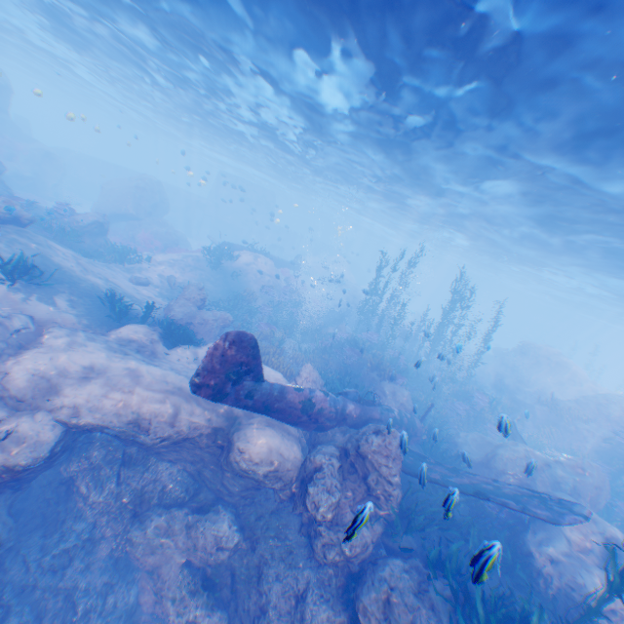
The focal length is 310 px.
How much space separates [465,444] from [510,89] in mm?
14187

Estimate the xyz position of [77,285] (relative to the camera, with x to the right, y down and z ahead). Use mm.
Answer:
(-9230, -1055, 12281)

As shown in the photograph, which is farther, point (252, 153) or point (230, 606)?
point (252, 153)

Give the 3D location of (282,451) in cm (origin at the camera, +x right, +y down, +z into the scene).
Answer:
(-83, 389, 867)

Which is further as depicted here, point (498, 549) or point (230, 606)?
point (230, 606)

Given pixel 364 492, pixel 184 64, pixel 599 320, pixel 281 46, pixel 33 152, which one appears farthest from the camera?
pixel 599 320

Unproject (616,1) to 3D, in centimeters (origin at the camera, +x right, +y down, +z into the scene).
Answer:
(593, -605, 607)

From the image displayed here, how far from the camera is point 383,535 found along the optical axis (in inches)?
345

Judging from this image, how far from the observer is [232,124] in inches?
1048

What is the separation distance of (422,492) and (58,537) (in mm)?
10689

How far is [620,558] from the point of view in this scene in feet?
29.0

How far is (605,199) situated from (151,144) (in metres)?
88.1

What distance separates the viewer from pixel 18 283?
10.3m

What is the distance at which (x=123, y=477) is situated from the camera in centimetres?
909

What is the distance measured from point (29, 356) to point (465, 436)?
17.5 meters

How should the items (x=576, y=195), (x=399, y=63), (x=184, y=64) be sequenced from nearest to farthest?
(x=399, y=63) → (x=576, y=195) → (x=184, y=64)

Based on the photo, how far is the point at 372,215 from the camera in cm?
4434

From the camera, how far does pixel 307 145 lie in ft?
78.2

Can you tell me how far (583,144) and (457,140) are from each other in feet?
15.3

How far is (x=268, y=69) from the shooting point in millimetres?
14516

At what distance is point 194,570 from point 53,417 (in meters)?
5.69

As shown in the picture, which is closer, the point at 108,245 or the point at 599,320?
the point at 108,245

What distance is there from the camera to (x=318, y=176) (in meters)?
33.4
